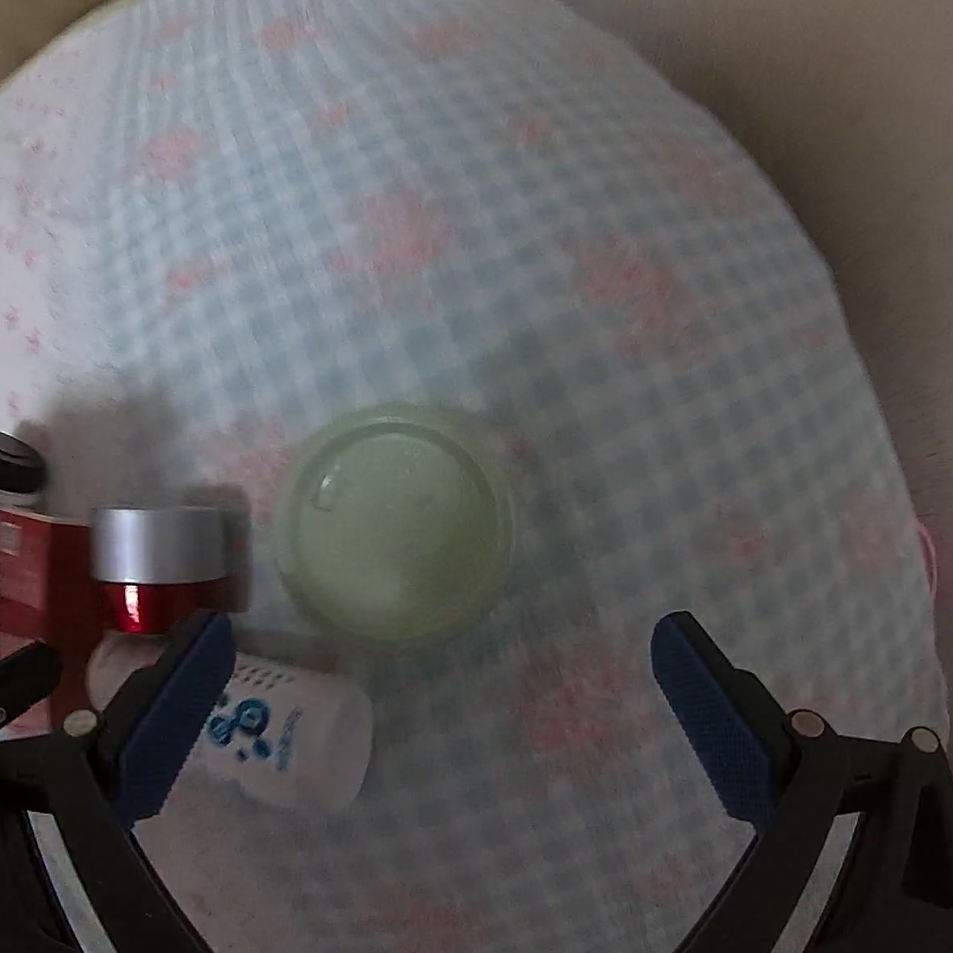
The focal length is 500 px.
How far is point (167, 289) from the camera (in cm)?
18.1
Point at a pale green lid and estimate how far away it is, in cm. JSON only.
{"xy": [395, 517], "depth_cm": 15.7}
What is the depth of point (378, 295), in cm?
17.2
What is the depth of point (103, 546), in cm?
12.8
